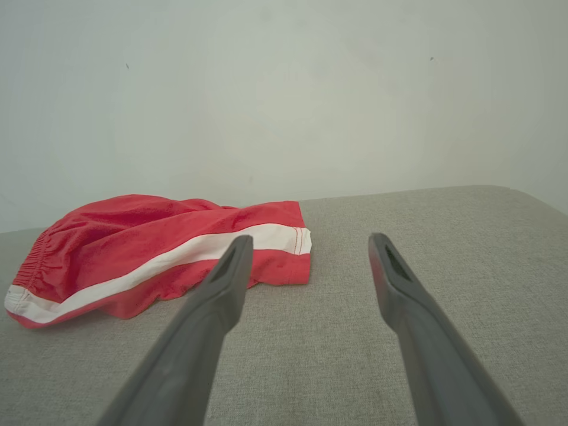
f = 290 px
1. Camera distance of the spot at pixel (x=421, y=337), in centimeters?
Along the camera's viewing axis, the spot at pixel (x=421, y=337) is 6.5 cm out.
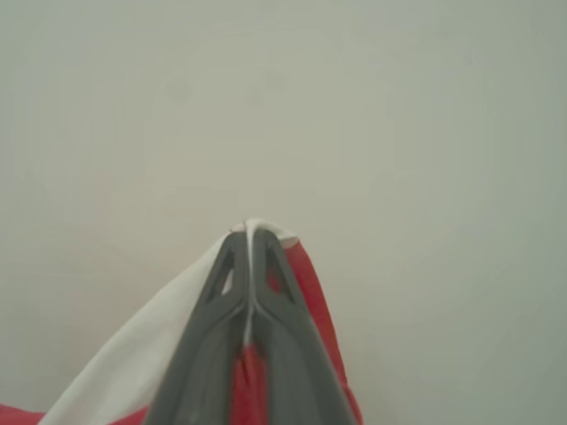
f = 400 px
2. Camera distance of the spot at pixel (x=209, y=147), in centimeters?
Along the camera's viewing axis, the spot at pixel (x=209, y=147) is 32.7 cm out.
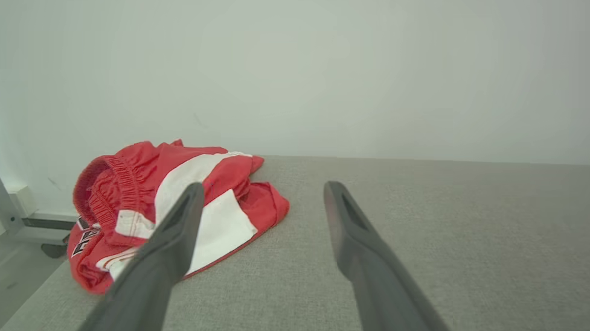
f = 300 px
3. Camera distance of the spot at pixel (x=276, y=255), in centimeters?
Along the camera's viewing axis, the spot at pixel (x=276, y=255) is 28.0 cm out.
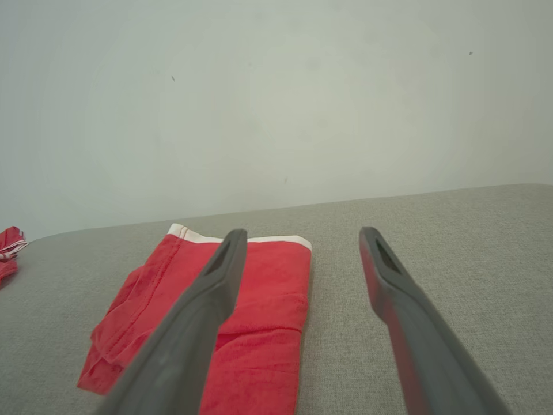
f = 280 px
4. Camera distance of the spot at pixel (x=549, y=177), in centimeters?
Along the camera's viewing axis, the spot at pixel (x=549, y=177) is 51.6 cm out.
